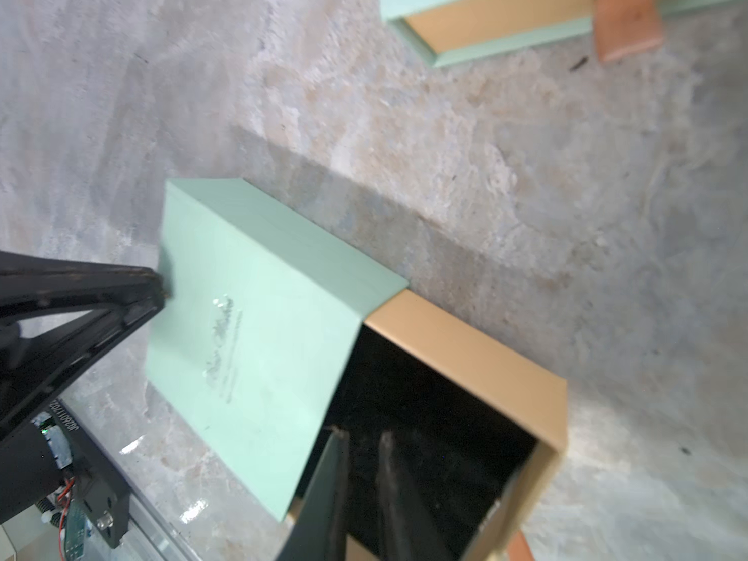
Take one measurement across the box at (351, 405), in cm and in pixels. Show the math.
Real size ≈ 13.7 cm
Endpoints: (168, 291), (526, 515)
Apparent size = sqrt((526 - 168)^2 + (515 - 291)^2) = 422 px
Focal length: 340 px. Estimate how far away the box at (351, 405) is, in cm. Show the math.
Depth = focal length * real size / apparent size = 340 * 13.7 / 422 = 11.0 cm
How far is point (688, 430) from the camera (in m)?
0.091
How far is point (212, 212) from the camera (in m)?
0.117
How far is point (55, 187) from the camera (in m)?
0.246
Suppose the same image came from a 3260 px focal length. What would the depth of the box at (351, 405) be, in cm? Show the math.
Depth = focal length * real size / apparent size = 3260 * 13.7 / 422 = 105.8 cm
